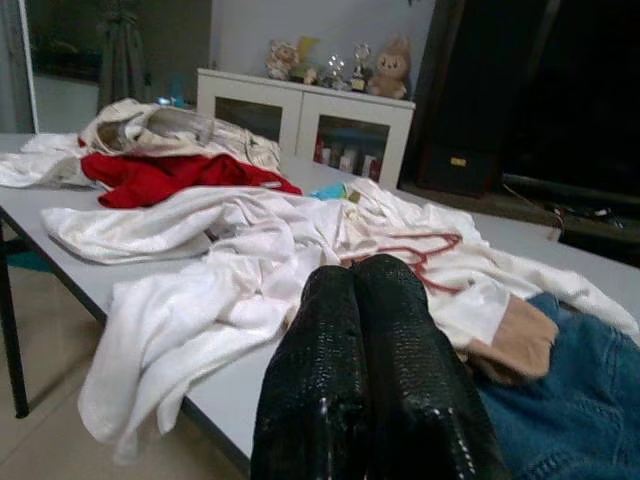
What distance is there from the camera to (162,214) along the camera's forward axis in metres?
0.47

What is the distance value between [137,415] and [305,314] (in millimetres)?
264

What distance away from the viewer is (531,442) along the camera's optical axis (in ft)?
0.76

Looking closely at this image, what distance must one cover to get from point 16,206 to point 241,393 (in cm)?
45.1

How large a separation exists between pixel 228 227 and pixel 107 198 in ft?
0.78

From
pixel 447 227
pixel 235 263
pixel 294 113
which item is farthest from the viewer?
pixel 294 113

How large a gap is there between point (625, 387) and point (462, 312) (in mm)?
139

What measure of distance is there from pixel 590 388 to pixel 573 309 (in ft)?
0.61

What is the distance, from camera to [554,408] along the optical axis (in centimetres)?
30.5

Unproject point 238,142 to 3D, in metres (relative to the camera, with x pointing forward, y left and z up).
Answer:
(0.758, 0.156, 0.175)

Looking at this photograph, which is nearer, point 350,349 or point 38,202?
point 350,349

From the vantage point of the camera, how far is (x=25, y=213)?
1.696 ft

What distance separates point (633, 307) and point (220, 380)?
567mm

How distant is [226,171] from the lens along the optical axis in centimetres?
63.9

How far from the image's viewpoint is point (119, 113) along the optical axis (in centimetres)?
70.0

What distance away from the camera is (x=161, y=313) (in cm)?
32.6

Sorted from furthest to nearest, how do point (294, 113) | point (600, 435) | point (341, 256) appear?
point (294, 113) → point (341, 256) → point (600, 435)

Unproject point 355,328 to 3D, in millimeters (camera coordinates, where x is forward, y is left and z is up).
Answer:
(71, -6, -17)

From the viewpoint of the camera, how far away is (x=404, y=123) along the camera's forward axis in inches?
55.64

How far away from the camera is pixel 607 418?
30.0 centimetres

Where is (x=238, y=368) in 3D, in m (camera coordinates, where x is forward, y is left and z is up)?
(0.319, 0.066, -0.106)

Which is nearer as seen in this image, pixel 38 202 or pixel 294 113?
pixel 38 202
